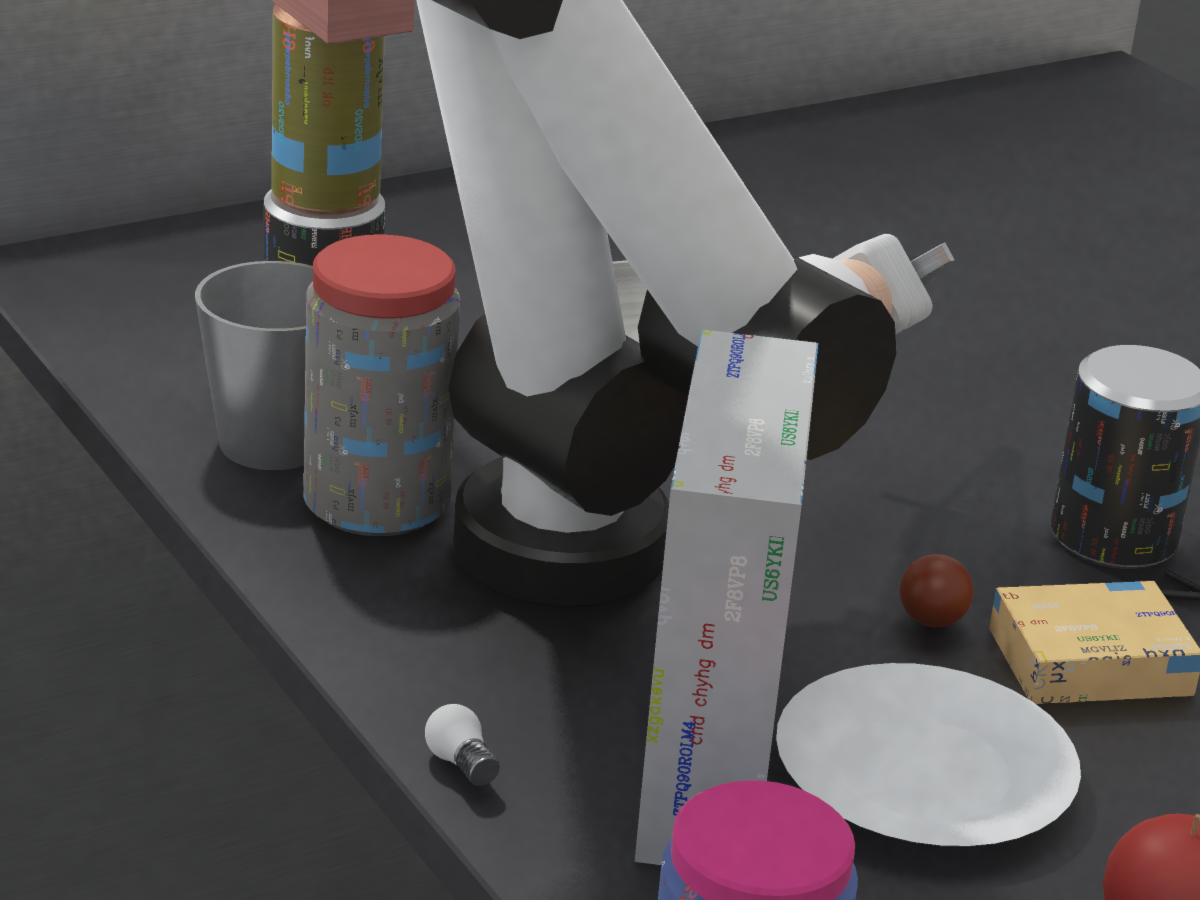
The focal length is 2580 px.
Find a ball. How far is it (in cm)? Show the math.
Position in the image: (936, 590)
Edges: (936, 554), (936, 627)
Apparent size = 627 - 554 = 73 px
Real size ≈ 3.9 cm
Depth = focal length × real size / apparent size = 2580 × 3.9 / 73 = 137.8 cm
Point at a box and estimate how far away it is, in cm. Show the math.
Position in the image: (726, 573)
Edges: (660, 595), (787, 609)
Apparent size = √((787 - 660)² + (609 - 595)²) = 128 px
Real size ≈ 5.6 cm
Depth = focal length × real size / apparent size = 2580 × 5.6 / 128 = 112.9 cm
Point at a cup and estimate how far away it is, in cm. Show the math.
Position in the image: (257, 359)
Edges: (245, 465), (255, 262)
Apparent size = √((255 - 245)² + (465 - 262)²) = 203 px
Real size ≈ 12.0 cm
Depth = focal length × real size / apparent size = 2580 × 12.0 / 203 = 152.5 cm
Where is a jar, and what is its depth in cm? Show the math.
Position in the image: (380, 384)
Edges: (379, 535), (384, 235)
Apparent size = √((384 - 379)² + (535 - 235)²) = 300 px
Real size ≈ 16.7 cm
Depth = focal length × real size / apparent size = 2580 × 16.7 / 300 = 143.6 cm
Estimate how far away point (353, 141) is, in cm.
153.0
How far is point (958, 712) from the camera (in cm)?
132.4
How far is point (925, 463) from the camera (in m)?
1.563
